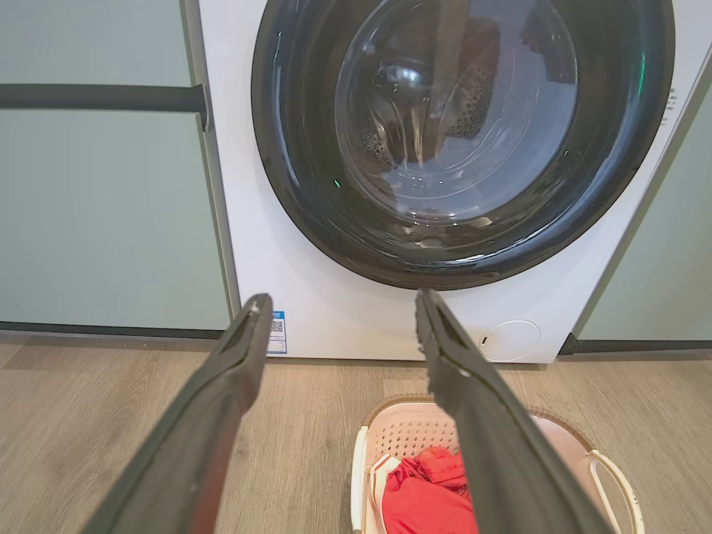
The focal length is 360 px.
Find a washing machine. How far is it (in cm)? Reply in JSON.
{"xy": [446, 128], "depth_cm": 49.1}
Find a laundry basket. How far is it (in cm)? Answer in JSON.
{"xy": [406, 427], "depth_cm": 51.4}
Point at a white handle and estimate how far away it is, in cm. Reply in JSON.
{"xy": [601, 457], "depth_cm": 42.0}
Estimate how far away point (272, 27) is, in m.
0.38
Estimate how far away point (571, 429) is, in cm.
46.0
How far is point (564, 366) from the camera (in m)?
0.76
